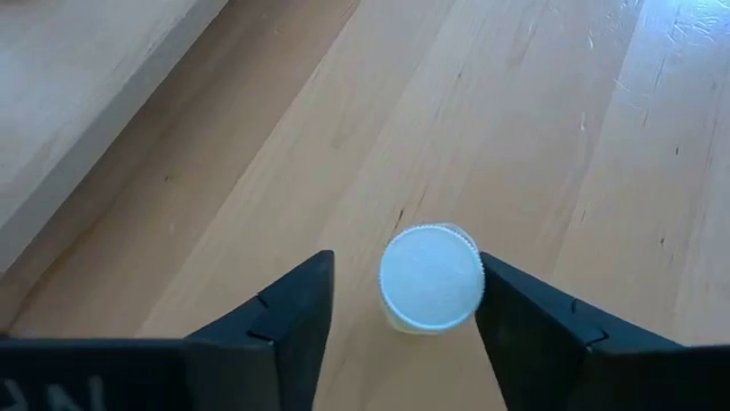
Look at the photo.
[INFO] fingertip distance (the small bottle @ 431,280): 18 millimeters
